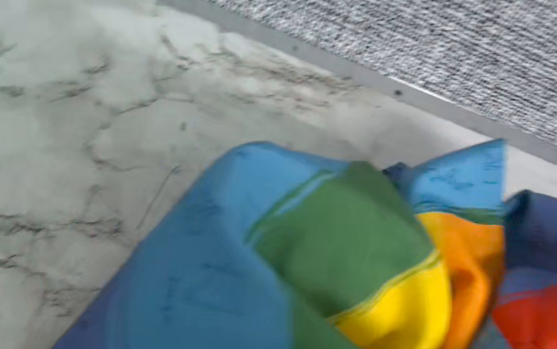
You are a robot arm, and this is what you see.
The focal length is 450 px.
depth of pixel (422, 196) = 242 millimeters
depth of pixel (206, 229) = 149 millimeters
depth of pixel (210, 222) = 150 millimeters
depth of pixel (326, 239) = 178 millimeters
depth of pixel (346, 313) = 175 millimeters
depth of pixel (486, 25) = 358 millimeters
